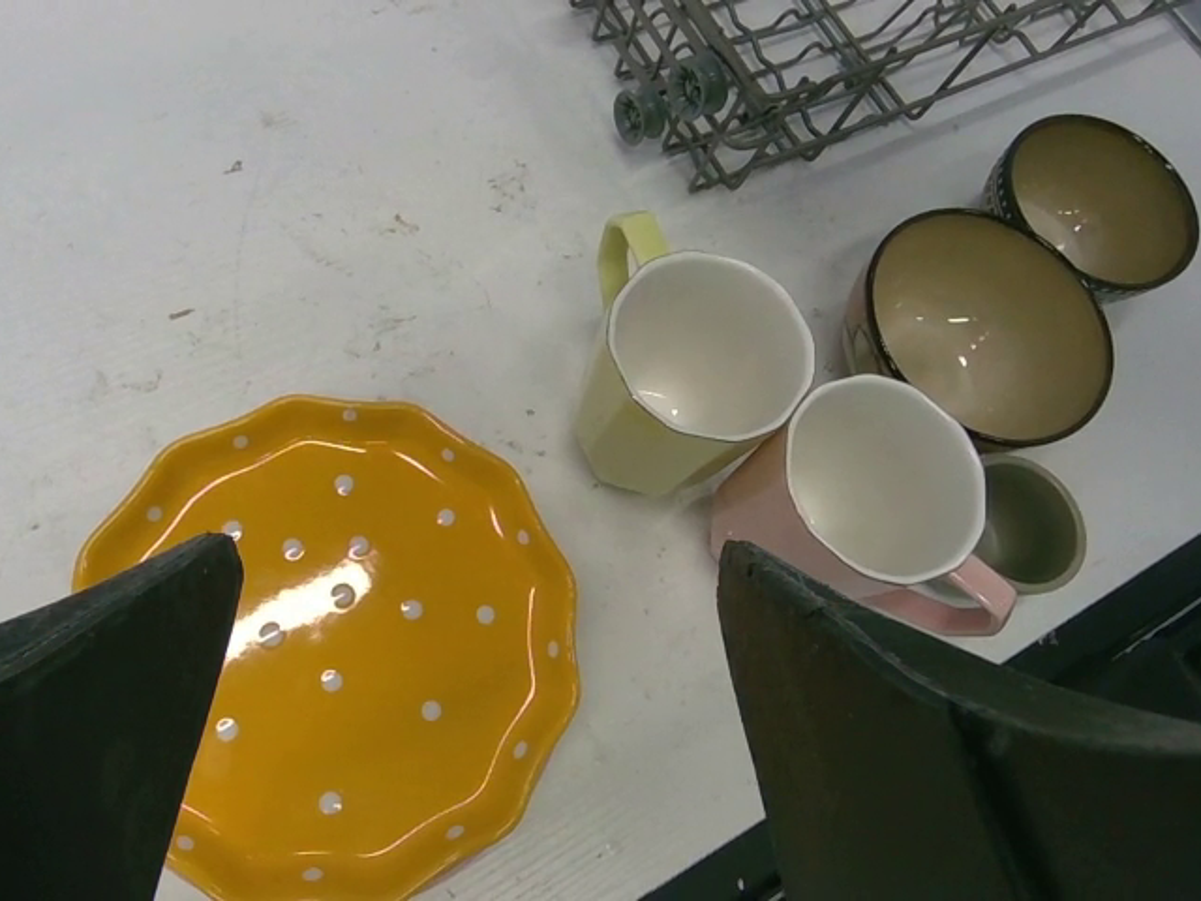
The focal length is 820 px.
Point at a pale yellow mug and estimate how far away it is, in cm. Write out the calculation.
Pixel: (699, 376)
Opposite edges: (597, 347), (813, 375)
Size in pixels = √((813 - 597)² + (375 - 347)²) = 218 px
Real size ≈ 8.5 cm
Depth = focal length × real size / size in pixels = 820 × 8.5 / 218 = 32.0 cm
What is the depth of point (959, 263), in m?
0.433
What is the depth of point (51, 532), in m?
0.370
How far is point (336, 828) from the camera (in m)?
0.302
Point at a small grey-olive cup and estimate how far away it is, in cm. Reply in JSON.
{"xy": [1036, 539], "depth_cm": 39.7}
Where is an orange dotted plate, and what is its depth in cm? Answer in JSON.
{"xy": [400, 684], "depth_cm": 32.3}
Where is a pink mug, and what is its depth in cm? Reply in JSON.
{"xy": [854, 496], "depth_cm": 34.2}
